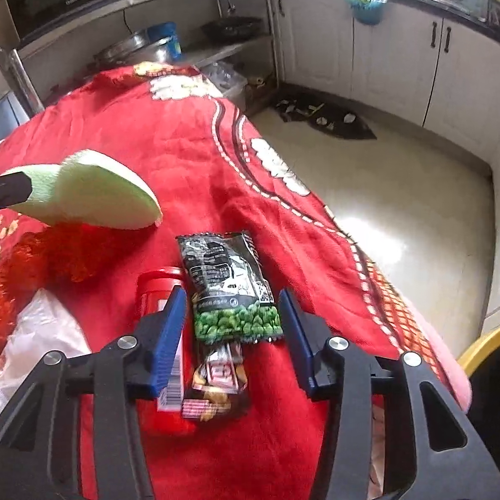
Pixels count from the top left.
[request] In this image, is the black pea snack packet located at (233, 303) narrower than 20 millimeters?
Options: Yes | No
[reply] No
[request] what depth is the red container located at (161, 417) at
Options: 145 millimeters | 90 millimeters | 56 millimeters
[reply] 90 millimeters
